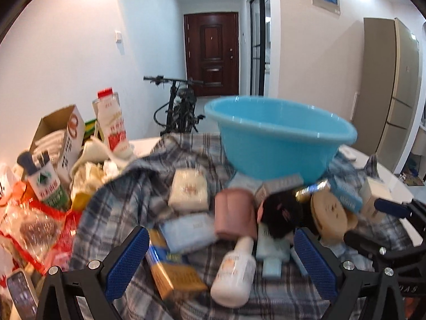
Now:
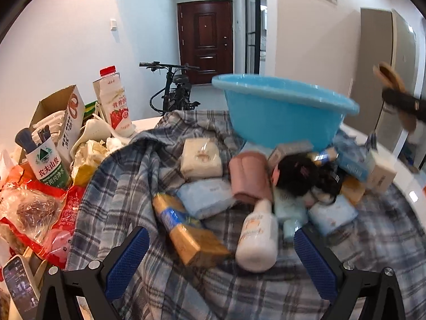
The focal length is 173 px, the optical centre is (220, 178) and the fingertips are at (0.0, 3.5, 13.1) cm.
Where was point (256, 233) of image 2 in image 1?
[231, 274]
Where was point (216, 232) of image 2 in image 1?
[198, 266]
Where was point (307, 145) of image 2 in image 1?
[297, 180]
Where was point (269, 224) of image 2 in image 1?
[244, 266]
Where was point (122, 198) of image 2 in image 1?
[114, 227]
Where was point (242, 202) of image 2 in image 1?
[225, 239]
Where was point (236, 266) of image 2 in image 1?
[212, 299]
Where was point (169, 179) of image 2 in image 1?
[159, 208]
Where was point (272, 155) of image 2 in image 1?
[258, 191]
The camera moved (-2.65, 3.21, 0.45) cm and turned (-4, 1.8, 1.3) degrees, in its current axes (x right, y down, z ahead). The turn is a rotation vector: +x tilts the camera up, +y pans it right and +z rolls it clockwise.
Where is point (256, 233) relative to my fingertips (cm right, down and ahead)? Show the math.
Match in image 1: (231, 274)
Lens distortion: noticeable, but triangulation still works here
With the camera's turn undone = (231, 274) rotated by (4, -1.8, -1.3) degrees = (227, 258)
Shift in x = 227 - 256 = -29 px
Pixels from centre = 227 - 220 = 7 px
Depth = (focal length * move right - pixels from centre * move ahead) / shift = (173 * (-2.65) - 7 * 0.45) / (-29) = (-458.45 - 3.15) / (-29) = -461.6 / (-29) = 15.9 cm
Right of the camera ≈ 3.6 cm
Down from the camera ≈ 5.3 cm
Offset = (right, down, depth) - fingertips = (3.6, 5.3, 15.9) - (0.0, 3.5, 13.1) = (3.6, 1.8, 2.8) cm
Between the fingers? no
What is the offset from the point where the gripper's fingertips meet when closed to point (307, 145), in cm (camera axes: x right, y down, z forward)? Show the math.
Match in image 1: (297, 180)
Lens distortion: too large to triangulate
Depth ≈ 22.7 cm
Right of the camera ≈ 12.9 cm
Down from the camera ≈ -4.7 cm
Offset = (right, down, depth) - fingertips = (12.9, -4.7, 22.7) - (0.0, 3.5, 13.1) = (12.9, -8.2, 9.6) cm
Between the fingers? no
